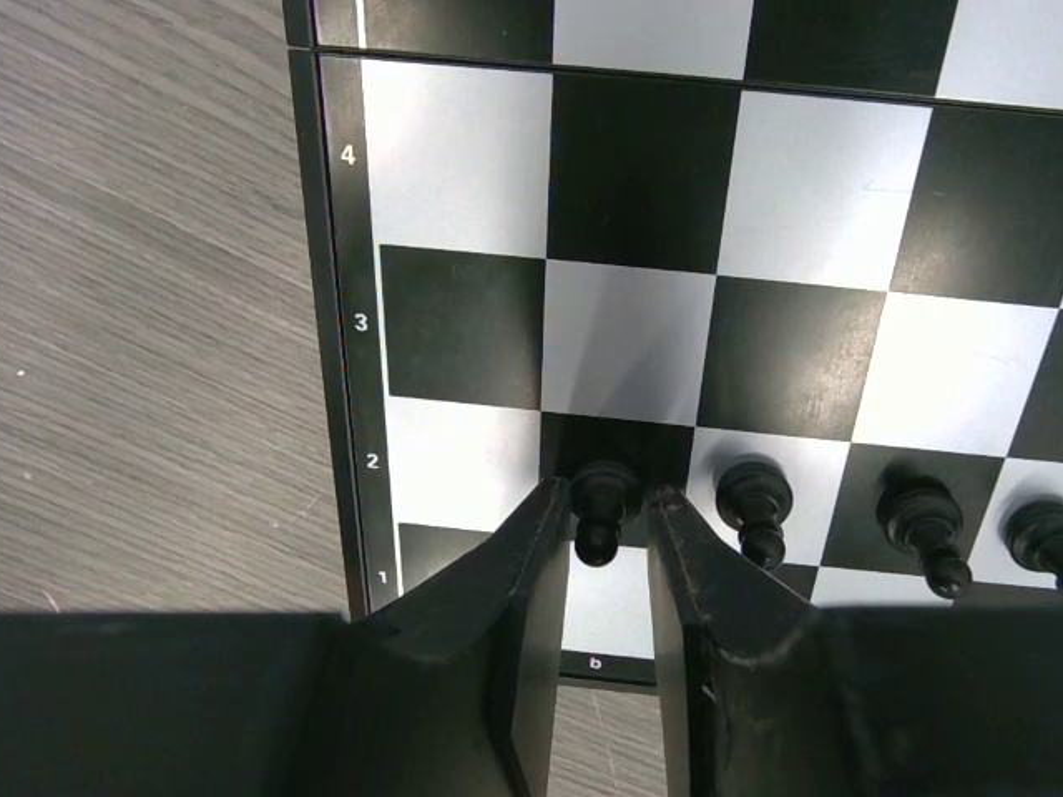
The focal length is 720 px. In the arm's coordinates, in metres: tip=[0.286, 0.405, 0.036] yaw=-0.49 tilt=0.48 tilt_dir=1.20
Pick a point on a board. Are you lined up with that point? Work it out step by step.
Board: at (854, 239)
Going straight down, the gripper lands at: (604, 494)
Offset right in the picture ≈ 0.045 m
Offset up in the picture ≈ 0.054 m
Picture right, in the arm's axes = (cos(yaw), sin(yaw)) = (cos(-0.49), sin(-0.49)) = (0.882, -0.471)
Picture up, in the arm's axes = (-sin(yaw), cos(yaw)) = (0.471, 0.882)
Move = offset right * picture right + offset up * picture up = 0.045 * (0.882, -0.471) + 0.054 * (0.471, 0.882) = (0.065, 0.026) m
Goal = tip + move = (0.286, 0.405) + (0.065, 0.026) = (0.351, 0.431) m
Distance to move = sqrt(0.065^2 + 0.026^2) = 0.070 m
Lined up (within 0.02 m)? 0.070 >= 0.02, so no
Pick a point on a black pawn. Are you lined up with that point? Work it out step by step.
Black pawn: at (753, 490)
Going straight down, the gripper lands at: (604, 494)
Offset right in the picture ≈ 0.030 m
Offset up in the picture ≈ 0.003 m
Picture right, in the arm's axes = (cos(yaw), sin(yaw)) = (cos(-0.49), sin(-0.49)) = (0.882, -0.471)
Picture up, in the arm's axes = (-sin(yaw), cos(yaw)) = (0.471, 0.882)
Move = offset right * picture right + offset up * picture up = 0.030 * (0.882, -0.471) + 0.003 * (0.471, 0.882) = (0.028, -0.011) m
Goal = tip + move = (0.286, 0.405) + (0.028, -0.011) = (0.314, 0.394) m
Distance to move = sqrt(0.028^2 + (-0.011)^2) = 0.030 m
Lined up (within 0.02 m)? 0.030 >= 0.02, so no
